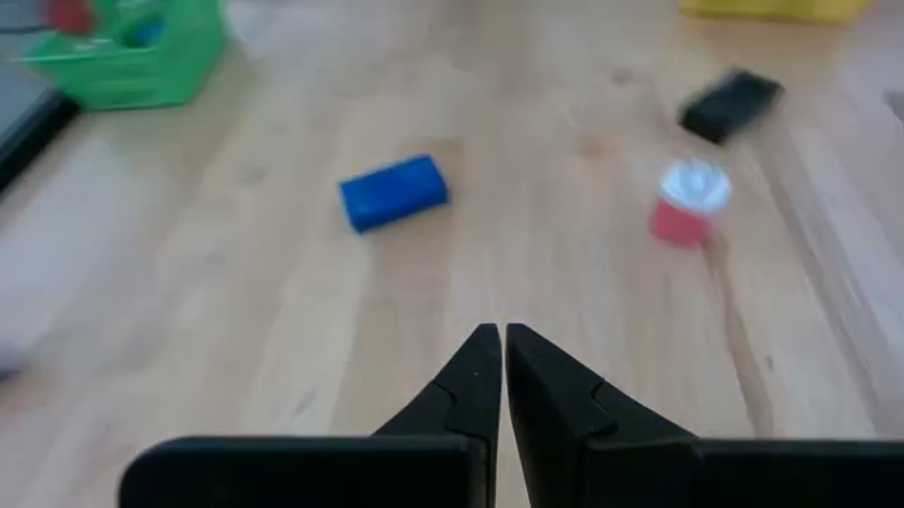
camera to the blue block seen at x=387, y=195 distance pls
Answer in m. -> About 0.276 m from the camera.
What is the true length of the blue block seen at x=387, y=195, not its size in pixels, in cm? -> About 6.0 cm.
